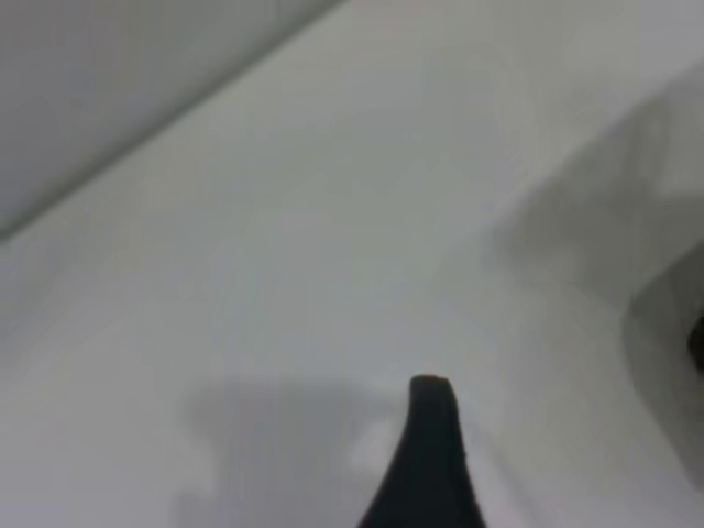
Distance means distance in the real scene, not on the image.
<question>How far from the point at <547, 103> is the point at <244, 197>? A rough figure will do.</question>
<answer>8 inches.</answer>
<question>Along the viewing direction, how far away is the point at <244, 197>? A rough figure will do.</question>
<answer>16 inches.</answer>
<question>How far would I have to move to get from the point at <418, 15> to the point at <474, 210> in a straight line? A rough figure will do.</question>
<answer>5 inches.</answer>
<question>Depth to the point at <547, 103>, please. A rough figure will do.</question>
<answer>17 inches.</answer>
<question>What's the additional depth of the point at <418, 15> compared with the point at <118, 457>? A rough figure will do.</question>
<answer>3 inches.</answer>
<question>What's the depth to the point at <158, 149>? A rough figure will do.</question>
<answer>16 inches.</answer>
